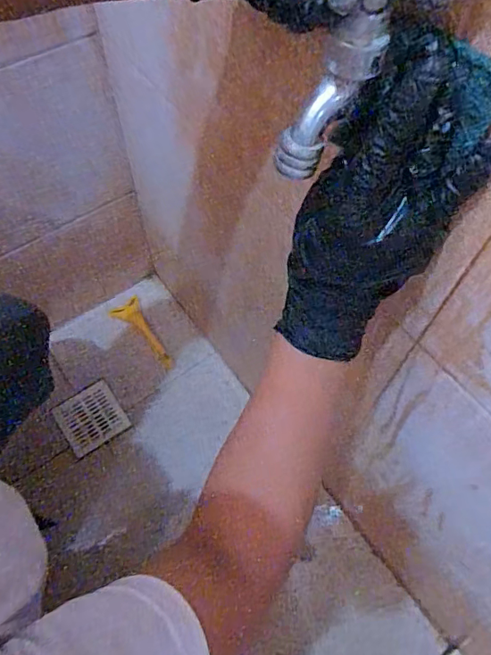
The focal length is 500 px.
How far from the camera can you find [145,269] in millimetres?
882

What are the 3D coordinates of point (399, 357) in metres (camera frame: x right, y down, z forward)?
(0.125, 0.024, 0.408)

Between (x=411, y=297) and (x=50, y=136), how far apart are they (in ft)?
1.64

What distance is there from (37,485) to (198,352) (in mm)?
319

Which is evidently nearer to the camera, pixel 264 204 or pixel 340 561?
pixel 340 561

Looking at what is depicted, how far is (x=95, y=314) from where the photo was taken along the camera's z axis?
888 millimetres

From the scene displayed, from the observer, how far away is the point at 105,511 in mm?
729

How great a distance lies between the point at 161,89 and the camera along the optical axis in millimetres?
631

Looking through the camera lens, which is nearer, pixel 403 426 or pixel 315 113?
pixel 315 113

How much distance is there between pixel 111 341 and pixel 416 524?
56.4cm

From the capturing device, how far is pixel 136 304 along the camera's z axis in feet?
2.93

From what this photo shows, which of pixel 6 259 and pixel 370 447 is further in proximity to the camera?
pixel 6 259

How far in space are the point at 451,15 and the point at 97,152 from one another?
21.87 inches

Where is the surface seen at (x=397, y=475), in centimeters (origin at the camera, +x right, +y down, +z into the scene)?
(16.1, 15.7, 53.3)

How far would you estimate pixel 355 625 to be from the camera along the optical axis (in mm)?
699

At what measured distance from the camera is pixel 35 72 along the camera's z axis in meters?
0.54

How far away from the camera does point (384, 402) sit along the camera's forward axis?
468mm

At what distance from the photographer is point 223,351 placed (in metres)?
0.85

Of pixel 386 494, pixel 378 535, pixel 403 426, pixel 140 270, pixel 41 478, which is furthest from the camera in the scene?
pixel 140 270

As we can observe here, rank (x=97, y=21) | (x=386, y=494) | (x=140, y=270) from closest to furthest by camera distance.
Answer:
(x=97, y=21)
(x=386, y=494)
(x=140, y=270)

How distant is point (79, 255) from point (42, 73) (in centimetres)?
27.7

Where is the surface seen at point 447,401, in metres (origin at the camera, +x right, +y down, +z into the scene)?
(0.155, 0.056, 0.385)

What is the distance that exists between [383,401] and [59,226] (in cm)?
51.5
